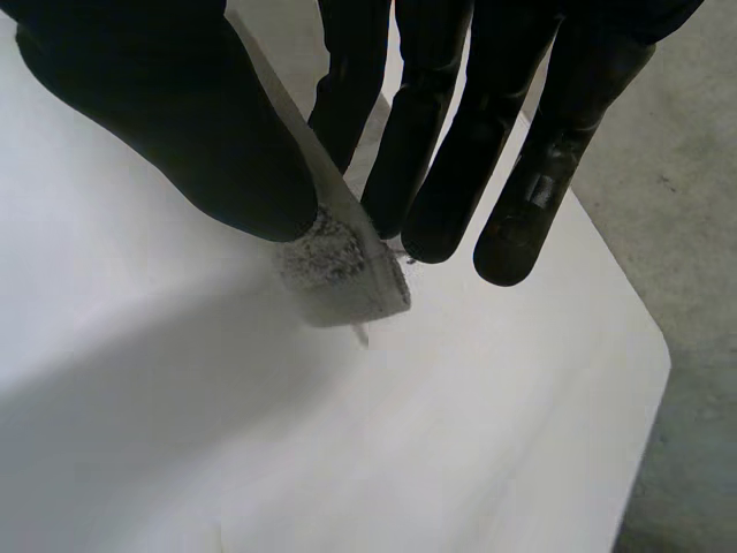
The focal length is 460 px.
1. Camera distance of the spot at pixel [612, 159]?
About 63.4 cm.
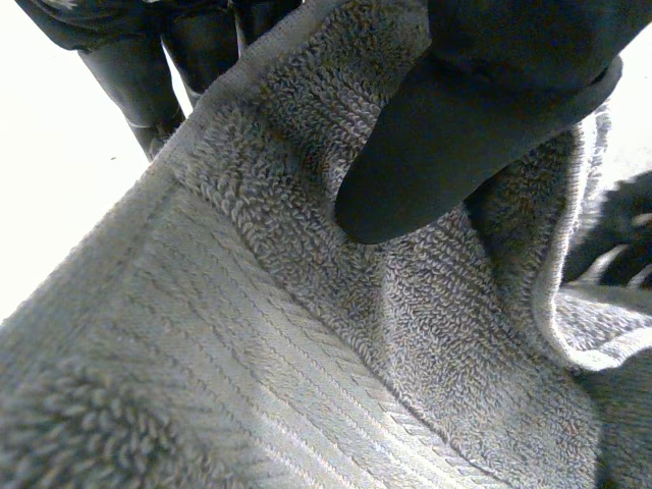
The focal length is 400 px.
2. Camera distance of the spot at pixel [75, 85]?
About 52.2 cm.
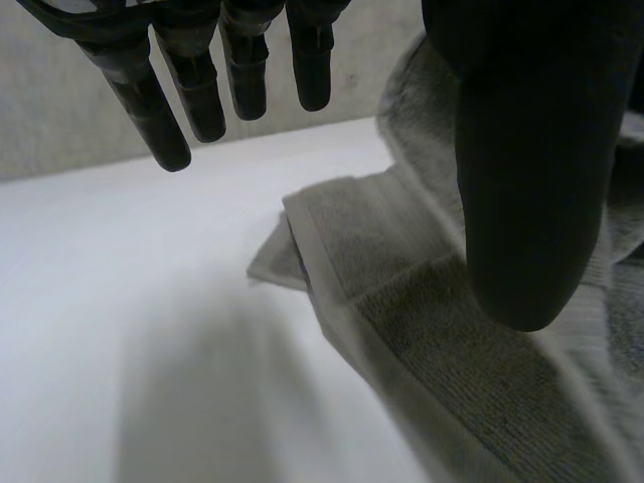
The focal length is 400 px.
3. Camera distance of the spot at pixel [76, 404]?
About 30.9 cm.
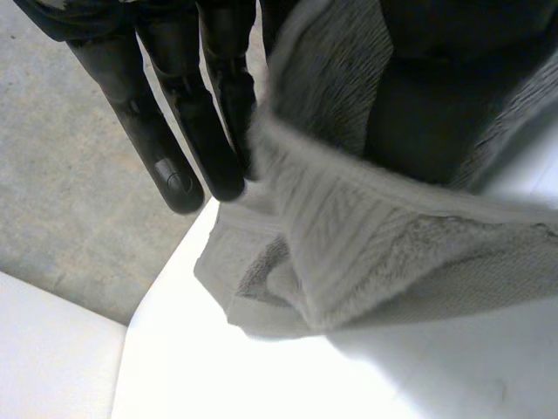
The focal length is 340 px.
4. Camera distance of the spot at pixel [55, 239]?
About 56.8 cm.
